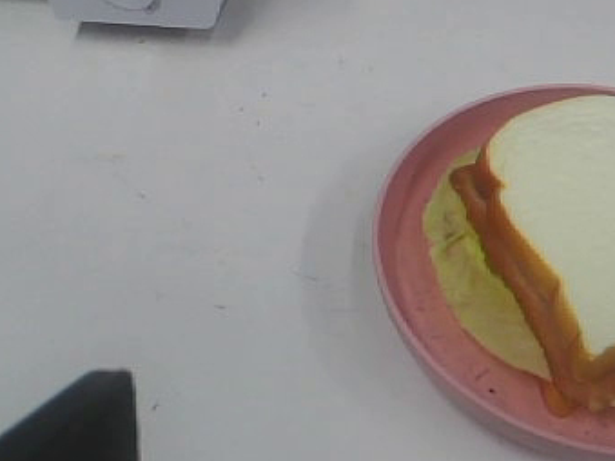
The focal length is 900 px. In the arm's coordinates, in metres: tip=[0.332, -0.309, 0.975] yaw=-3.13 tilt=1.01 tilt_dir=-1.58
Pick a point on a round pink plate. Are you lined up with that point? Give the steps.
Round pink plate: at (418, 289)
Spot straight below the gripper: below the image
Gap right in the image ≈ 0.015 m
Gap up in the image ≈ 0.166 m
Image right, in the arm's axes = (cos(yaw), sin(yaw)) = (cos(-3.13), sin(-3.13)) = (-1.000, -0.012)
Image up, in the arm's axes = (-sin(yaw), cos(yaw)) = (0.012, -1.000)
Move = gap right * image right + gap up * image up = 0.015 * (-1.000, -0.012) + 0.166 * (0.012, -1.000) = (-0.013, -0.166) m
Target = tip + move = (0.332, -0.309) + (-0.013, -0.166) = (0.319, -0.475) m
Length of the move = sqrt((-0.013)^2 + (-0.166)^2) = 0.167 m
Lined up (within 0.02 m)? 0.167 >= 0.02, so no
